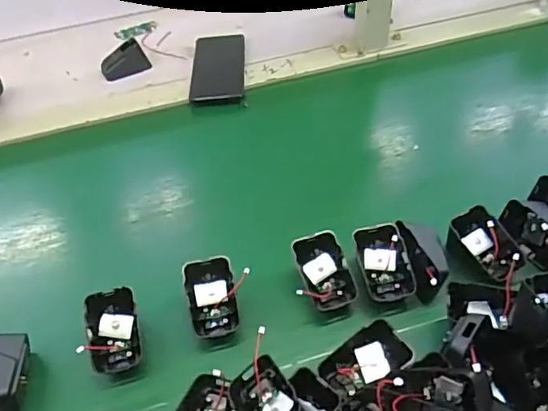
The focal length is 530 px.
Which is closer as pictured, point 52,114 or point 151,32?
point 52,114

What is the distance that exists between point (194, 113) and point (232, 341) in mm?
363

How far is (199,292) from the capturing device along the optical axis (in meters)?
0.481

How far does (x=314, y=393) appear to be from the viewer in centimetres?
39.0

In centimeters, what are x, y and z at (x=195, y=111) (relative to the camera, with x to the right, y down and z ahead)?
(-10.8, -12.9, 72.8)

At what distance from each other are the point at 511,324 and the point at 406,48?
1.616 ft

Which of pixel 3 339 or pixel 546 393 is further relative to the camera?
pixel 3 339

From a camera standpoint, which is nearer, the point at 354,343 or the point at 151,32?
the point at 354,343

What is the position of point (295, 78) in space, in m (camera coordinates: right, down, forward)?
(0.030, -0.178, 0.751)

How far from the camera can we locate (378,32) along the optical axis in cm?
77.3

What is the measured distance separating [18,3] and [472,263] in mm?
895

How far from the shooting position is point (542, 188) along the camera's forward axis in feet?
1.769

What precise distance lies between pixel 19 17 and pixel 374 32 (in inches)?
25.38

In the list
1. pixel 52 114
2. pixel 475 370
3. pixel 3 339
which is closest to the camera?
pixel 475 370

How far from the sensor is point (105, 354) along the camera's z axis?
17.79 inches

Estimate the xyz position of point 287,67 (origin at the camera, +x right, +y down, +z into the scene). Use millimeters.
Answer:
(19, -195, 758)

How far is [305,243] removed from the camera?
493mm

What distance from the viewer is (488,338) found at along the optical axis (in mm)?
428

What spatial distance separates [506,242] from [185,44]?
553 millimetres

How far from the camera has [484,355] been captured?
16.94 inches

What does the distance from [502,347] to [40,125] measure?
1.984 feet

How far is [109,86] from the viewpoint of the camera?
30.10 inches

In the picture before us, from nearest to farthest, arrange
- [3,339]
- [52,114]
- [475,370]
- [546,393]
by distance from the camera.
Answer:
[475,370], [546,393], [3,339], [52,114]
